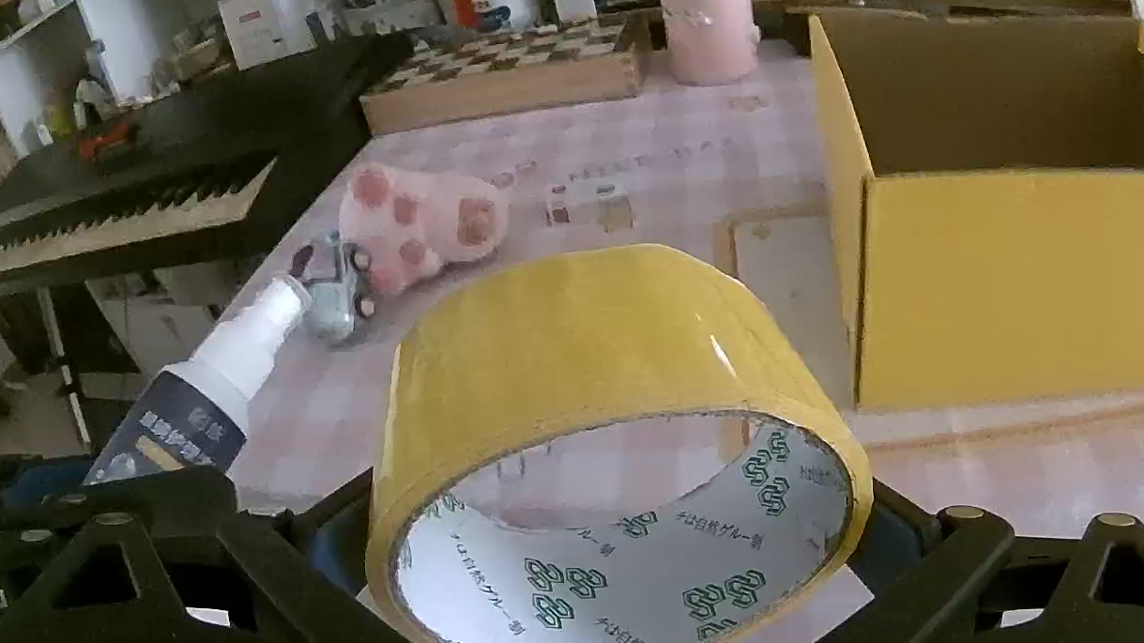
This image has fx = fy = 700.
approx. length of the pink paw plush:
0.10 meters
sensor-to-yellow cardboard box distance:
0.22 meters
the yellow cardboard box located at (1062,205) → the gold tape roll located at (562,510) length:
0.23 meters
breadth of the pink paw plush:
0.07 meters
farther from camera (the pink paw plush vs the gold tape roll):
The pink paw plush
